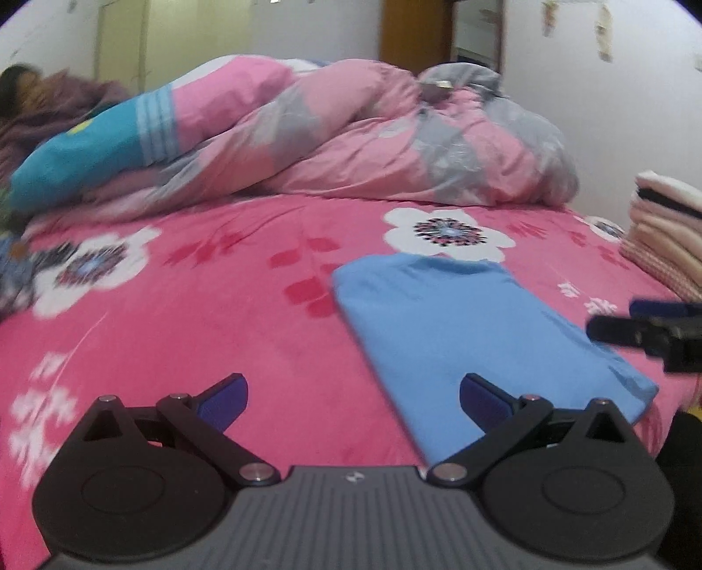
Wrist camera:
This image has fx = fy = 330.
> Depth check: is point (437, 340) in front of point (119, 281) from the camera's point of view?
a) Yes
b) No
a)
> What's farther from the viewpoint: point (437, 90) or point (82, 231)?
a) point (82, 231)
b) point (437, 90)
b)
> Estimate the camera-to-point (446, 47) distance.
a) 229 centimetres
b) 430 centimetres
a)
